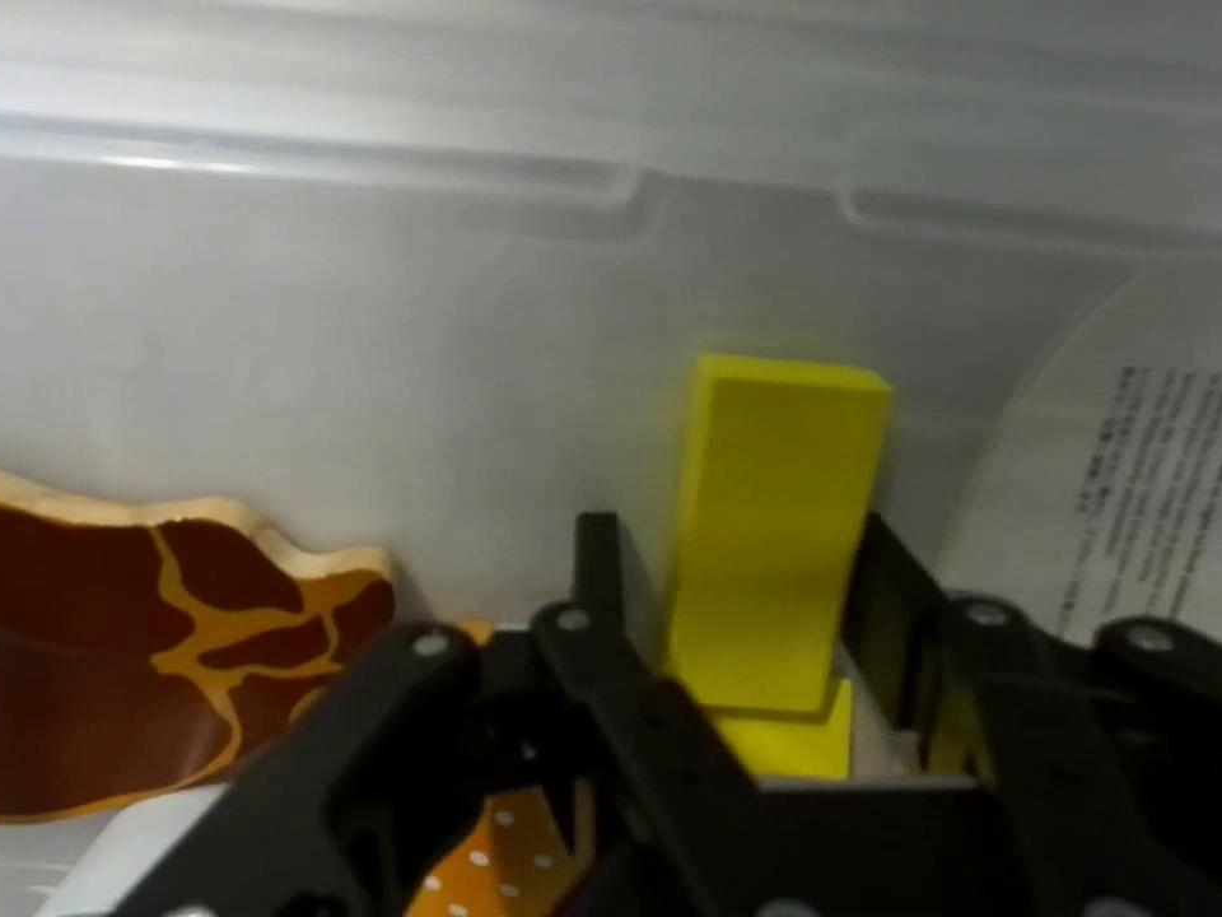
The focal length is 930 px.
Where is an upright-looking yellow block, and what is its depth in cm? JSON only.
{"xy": [778, 534], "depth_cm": 15.6}
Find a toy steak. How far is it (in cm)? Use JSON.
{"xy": [84, 650], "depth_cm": 16.0}
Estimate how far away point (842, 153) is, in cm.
14.9
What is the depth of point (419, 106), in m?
0.15
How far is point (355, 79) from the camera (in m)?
0.14
